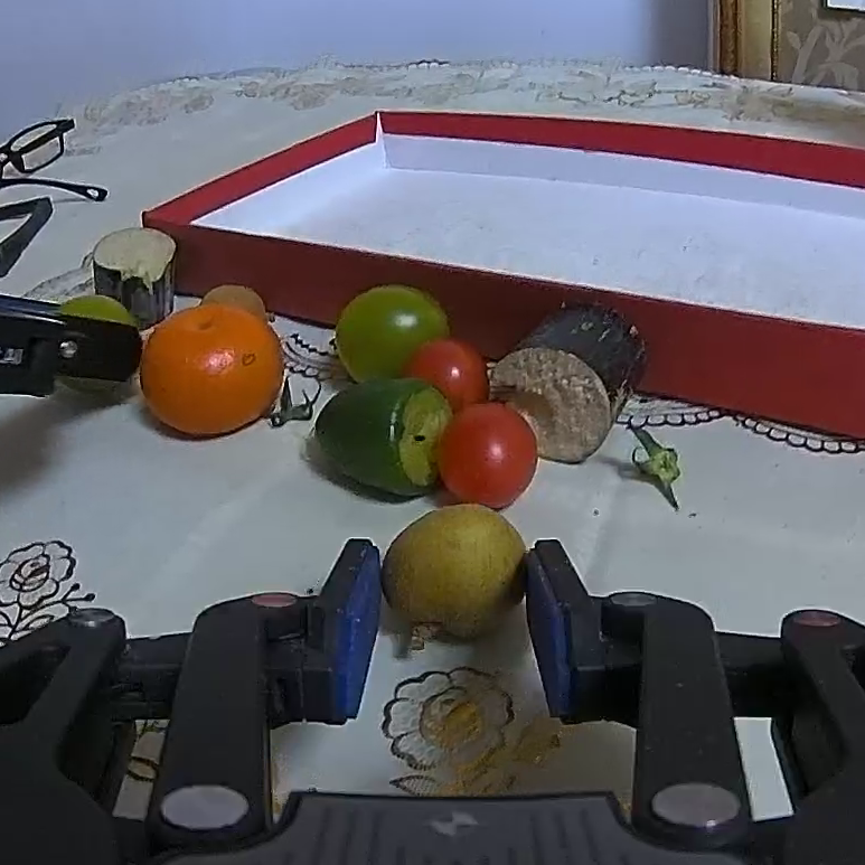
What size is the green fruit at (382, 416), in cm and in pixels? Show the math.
Real size ≈ 2.8 cm
Opposite edges: (367, 485), (391, 378)
Size in the image = √((391 − 367)² + (485 − 378)²) = 110 px
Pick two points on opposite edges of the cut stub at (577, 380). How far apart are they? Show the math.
Real size ≈ 3.2 cm
Opposite edges: (533, 331), (615, 421)
Size in the image = √((615 − 533)² + (421 − 331)²) = 122 px
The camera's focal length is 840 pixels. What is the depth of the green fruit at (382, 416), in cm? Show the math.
Depth = focal length × real size ÷ size in the image = 840 × 2.8 ÷ 110 = 21.4 cm
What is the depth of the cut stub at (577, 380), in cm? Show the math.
Depth = focal length × real size ÷ size in the image = 840 × 3.2 ÷ 122 = 22.0 cm
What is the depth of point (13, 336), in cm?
17.0
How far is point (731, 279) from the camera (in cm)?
31.7
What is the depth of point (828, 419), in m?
0.221
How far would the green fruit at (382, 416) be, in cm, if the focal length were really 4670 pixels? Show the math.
Depth = focal length × real size ÷ size in the image = 4670 × 2.8 ÷ 110 = 118.9 cm
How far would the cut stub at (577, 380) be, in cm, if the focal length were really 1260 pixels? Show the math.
Depth = focal length × real size ÷ size in the image = 1260 × 3.2 ÷ 122 = 33.0 cm
